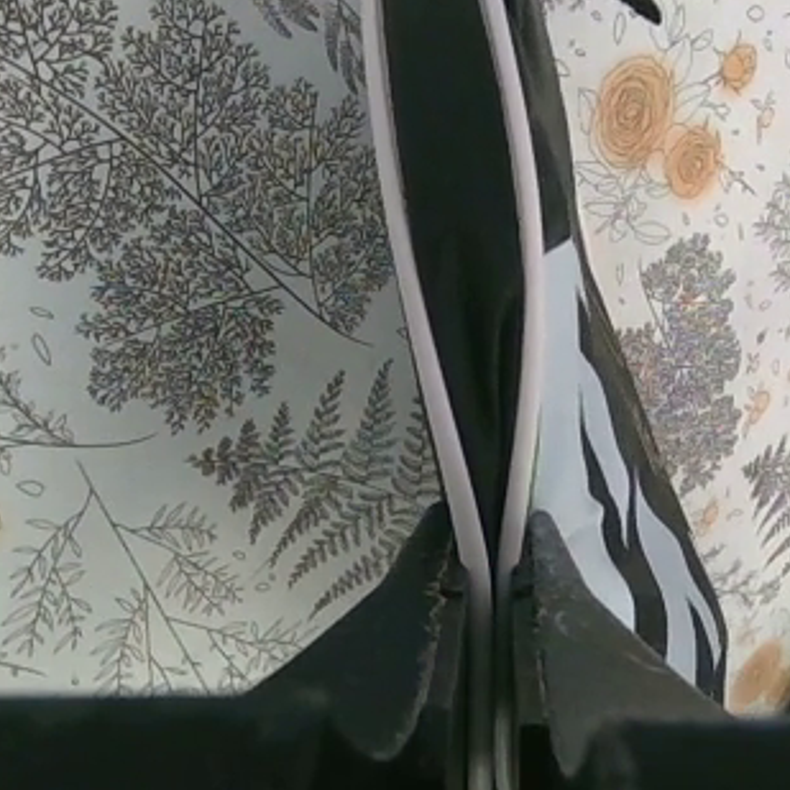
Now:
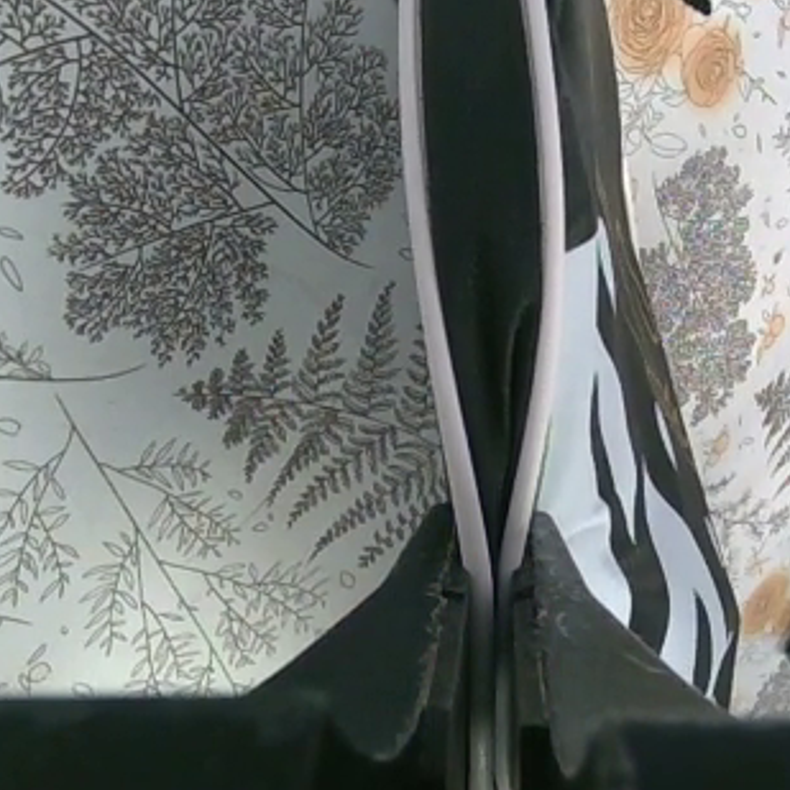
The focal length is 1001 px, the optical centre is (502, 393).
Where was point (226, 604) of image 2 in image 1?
[228, 660]
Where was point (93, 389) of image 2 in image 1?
[111, 455]
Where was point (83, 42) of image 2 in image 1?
[114, 145]
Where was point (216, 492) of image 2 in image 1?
[221, 552]
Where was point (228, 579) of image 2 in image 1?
[231, 636]
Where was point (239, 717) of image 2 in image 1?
on the gripper
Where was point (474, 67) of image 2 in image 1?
moved
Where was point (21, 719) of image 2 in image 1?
on the gripper
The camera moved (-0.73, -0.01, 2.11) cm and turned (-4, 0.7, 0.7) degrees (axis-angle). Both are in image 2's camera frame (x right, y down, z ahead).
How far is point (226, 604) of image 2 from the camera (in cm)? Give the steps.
Match in image 1: (228, 660)
Lens distortion: small
With the camera's turn undone = (228, 660) rotated by (4, -0.7, -0.7) degrees = (222, 590)
Parallax in y = 590 - 604 = -14 px
Pixels from centre = 590 - 393 = 197 px
Depth = (focal length * move down - pixels from centre * move ahead) / parallax = (1001 * (-0.01) - 197 * 2.11) / (-14) = (-10.01 - 415.67) / (-14) = -425.68 / (-14) = 30.4 cm
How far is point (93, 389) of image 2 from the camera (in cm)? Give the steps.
Match in image 1: (111, 455)
Lens distortion: small
With the camera's turn undone = (111, 455) rotated by (4, -0.7, -0.7) degrees = (98, 390)
Parallax in x = 98 - 93 = 5 px, too small to triangulate
Estimated depth: about 25.1 cm
